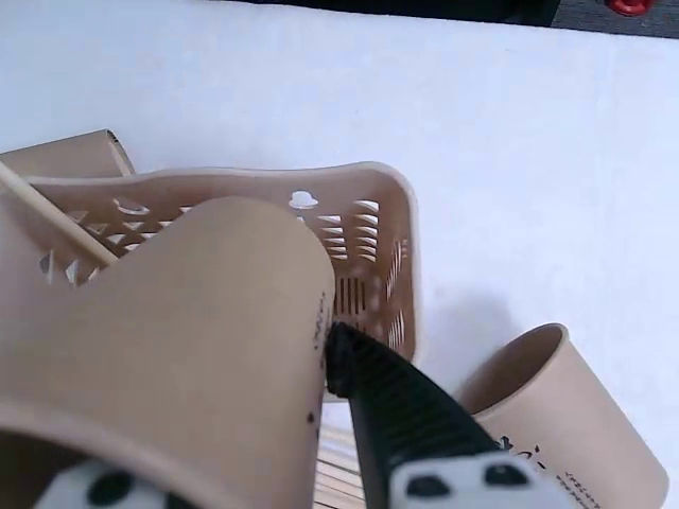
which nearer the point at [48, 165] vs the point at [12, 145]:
point at [48, 165]
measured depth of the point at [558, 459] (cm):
23.0
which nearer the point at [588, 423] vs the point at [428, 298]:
point at [588, 423]
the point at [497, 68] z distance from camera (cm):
33.7
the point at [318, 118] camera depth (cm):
33.9
